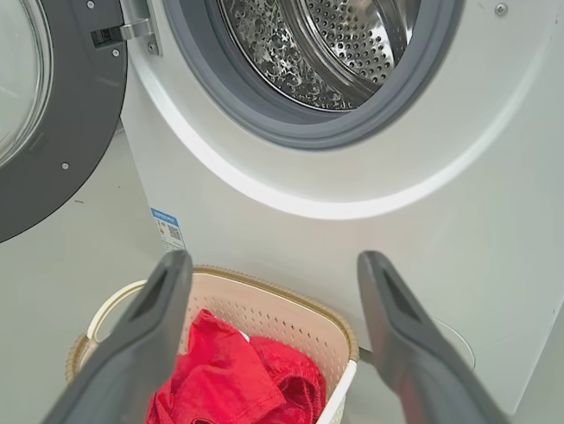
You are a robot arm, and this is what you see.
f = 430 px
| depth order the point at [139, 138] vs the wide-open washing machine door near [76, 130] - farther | the point at [139, 138] |
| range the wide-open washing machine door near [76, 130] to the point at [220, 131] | 17 cm |
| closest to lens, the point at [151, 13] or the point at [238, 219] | the point at [151, 13] |
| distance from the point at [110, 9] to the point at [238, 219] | 28 cm |
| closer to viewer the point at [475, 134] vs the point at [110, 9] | the point at [475, 134] |
